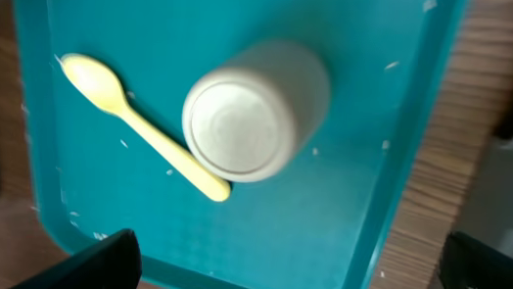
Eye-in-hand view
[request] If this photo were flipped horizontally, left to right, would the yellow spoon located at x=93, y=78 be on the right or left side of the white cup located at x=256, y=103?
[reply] right
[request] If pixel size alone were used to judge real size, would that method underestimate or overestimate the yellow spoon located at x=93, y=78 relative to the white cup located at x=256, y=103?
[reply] underestimate
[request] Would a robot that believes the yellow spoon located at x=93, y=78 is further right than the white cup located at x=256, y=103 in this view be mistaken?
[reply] yes
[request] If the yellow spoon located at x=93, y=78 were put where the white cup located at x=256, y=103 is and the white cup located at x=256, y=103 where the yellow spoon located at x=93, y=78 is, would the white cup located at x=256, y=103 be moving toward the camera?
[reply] no
